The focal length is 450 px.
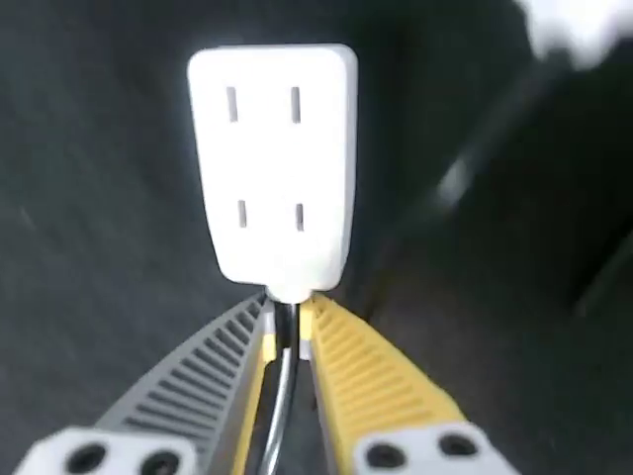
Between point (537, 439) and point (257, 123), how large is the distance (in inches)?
6.07

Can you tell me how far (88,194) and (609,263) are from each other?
0.471 ft

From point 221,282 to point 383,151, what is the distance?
0.058 m

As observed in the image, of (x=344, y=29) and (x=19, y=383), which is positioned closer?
(x=344, y=29)

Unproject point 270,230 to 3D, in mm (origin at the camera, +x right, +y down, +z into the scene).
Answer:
(-8, 0, 96)

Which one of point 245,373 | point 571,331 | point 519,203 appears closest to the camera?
point 245,373

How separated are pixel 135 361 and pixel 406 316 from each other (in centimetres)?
8.6

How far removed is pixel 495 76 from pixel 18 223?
125 mm

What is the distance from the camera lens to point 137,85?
104 millimetres

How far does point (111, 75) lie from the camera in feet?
0.336

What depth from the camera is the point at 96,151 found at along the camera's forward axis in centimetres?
11.1

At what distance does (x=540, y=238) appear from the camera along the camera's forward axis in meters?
0.124

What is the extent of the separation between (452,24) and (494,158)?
0.034 metres

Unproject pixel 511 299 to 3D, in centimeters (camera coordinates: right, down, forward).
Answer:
(6.1, 2.0, 13.3)

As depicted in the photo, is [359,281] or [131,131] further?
[359,281]

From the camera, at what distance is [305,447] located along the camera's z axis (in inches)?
6.42

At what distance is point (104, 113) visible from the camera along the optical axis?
0.349 feet

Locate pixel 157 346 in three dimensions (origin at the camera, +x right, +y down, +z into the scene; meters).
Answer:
(-0.046, 0.036, 0.140)

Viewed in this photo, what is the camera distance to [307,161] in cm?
8.8

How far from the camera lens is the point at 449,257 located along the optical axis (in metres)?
0.126

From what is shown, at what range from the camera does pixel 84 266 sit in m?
0.126

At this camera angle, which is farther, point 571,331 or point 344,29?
point 571,331

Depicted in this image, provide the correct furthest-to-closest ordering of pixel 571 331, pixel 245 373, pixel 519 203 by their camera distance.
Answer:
1. pixel 571 331
2. pixel 519 203
3. pixel 245 373
